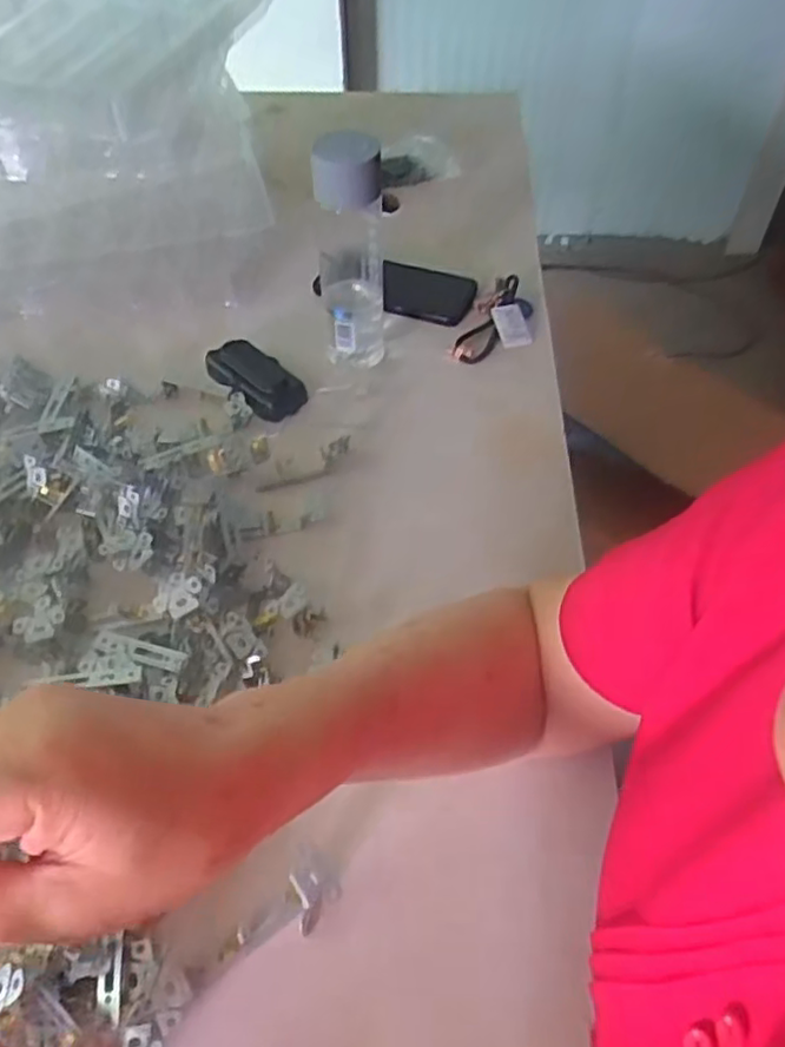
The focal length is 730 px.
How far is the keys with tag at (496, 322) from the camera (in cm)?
74.0
